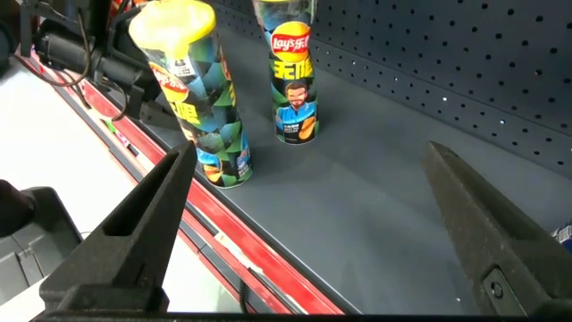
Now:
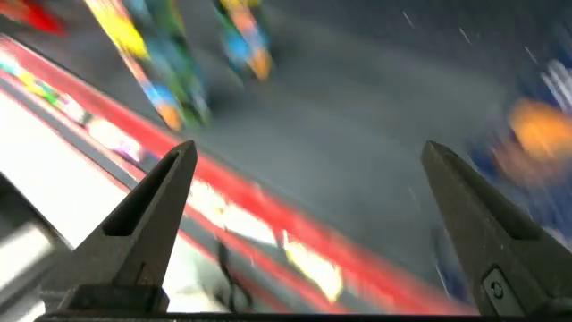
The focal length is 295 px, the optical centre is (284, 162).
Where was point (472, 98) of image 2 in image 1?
[542, 213]
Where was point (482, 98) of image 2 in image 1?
[555, 215]
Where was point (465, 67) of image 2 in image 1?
[534, 173]
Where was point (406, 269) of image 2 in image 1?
out of view
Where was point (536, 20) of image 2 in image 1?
out of view
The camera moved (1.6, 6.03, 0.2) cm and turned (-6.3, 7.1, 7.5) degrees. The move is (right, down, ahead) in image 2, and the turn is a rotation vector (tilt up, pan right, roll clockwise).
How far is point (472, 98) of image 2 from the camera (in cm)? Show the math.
In image 1: (542, 213)
Lens distortion: small
Corrected for the turn = (542, 213) rotated by (6.3, -7.1, -7.5) degrees = (484, 149)
Shift in y = 149 - 98 = 51 px
Pixels from centre = 149 - 162 = -13 px
Depth = (focal length * move down - pixels from centre * move ahead) / shift = (295 * 6.03 - (-13) * 0.2) / 51 = (1778.85 - (-2.6)) / 51 = 1781.45 / 51 = 34.9 cm
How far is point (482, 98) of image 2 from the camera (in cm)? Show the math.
In image 1: (555, 215)
Lens distortion: small
Corrected for the turn = (555, 215) rotated by (6.3, -7.1, -7.5) degrees = (495, 149)
Shift in y = 149 - 98 = 51 px
Pixels from centre = 149 - 162 = -13 px
Depth = (focal length * move down - pixels from centre * move ahead) / shift = (295 * 6.03 - (-13) * 0.2) / 51 = (1778.85 - (-2.6)) / 51 = 1781.45 / 51 = 34.9 cm
